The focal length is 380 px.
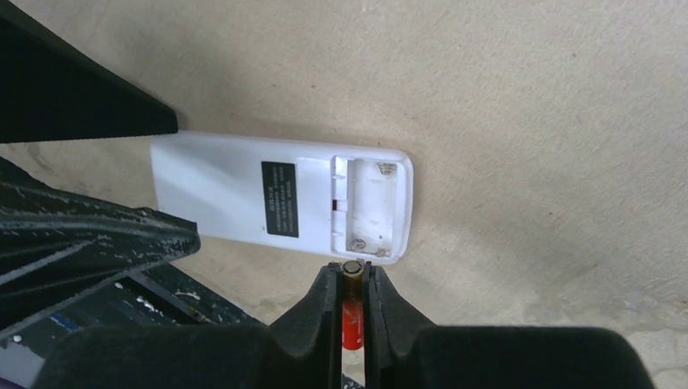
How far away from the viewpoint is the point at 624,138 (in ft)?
0.48

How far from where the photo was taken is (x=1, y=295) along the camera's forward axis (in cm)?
12.1

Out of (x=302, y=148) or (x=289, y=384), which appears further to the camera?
(x=302, y=148)

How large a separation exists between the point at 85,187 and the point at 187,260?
0.08 meters

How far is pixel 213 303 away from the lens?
24.1 centimetres

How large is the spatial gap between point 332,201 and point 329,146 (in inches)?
0.96

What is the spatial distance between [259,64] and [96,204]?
9.7 centimetres

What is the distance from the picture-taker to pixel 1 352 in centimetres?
31.3

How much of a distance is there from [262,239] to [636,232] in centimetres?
16.9

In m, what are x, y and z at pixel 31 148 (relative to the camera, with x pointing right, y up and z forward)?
(-0.193, 0.028, 0.240)

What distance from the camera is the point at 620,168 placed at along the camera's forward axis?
14.9 cm

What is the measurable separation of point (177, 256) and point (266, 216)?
0.162ft

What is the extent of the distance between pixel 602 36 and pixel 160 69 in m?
0.20

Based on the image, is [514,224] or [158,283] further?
[158,283]

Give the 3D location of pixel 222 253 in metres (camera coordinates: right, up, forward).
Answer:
(-0.071, -0.035, 0.224)

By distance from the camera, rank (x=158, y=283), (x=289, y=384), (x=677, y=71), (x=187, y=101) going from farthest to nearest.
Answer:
1. (x=158, y=283)
2. (x=187, y=101)
3. (x=677, y=71)
4. (x=289, y=384)

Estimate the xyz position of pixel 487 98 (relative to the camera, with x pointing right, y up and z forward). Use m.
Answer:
(0.060, 0.040, 0.156)

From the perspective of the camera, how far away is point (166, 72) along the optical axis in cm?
19.7

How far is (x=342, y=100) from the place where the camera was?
17.5cm

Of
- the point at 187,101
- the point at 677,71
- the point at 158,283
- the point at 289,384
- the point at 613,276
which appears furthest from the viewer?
the point at 158,283

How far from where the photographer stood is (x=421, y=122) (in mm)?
167

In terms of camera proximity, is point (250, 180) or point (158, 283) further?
point (158, 283)

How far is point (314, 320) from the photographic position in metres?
0.09
